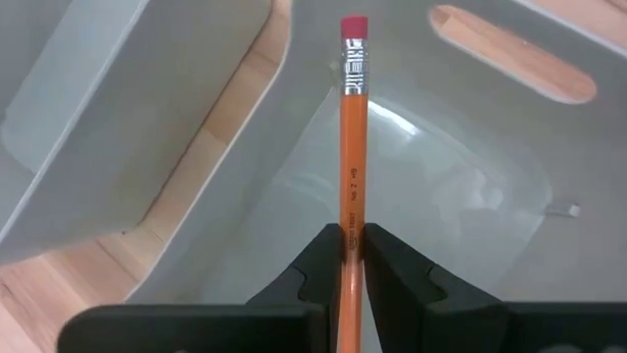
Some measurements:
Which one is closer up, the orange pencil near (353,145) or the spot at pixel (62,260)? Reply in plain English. Of the two, the orange pencil near (353,145) and the spot at pixel (62,260), the one nearest the camera is the orange pencil near (353,145).
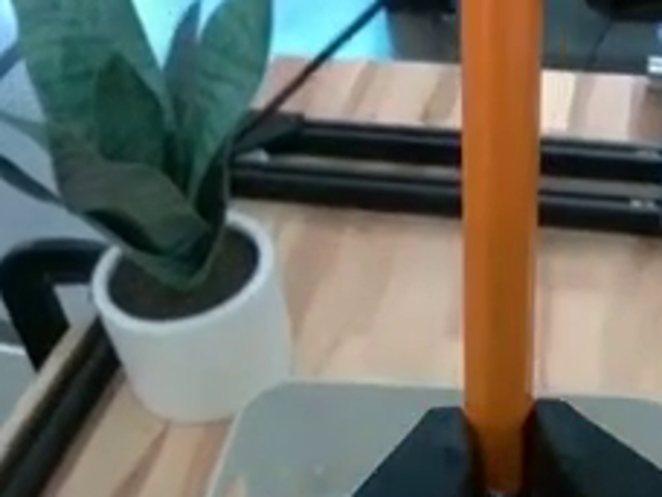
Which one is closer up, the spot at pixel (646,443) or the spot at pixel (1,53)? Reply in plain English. Of the two, the spot at pixel (646,443) and the spot at pixel (1,53), the one nearest the camera is the spot at pixel (646,443).
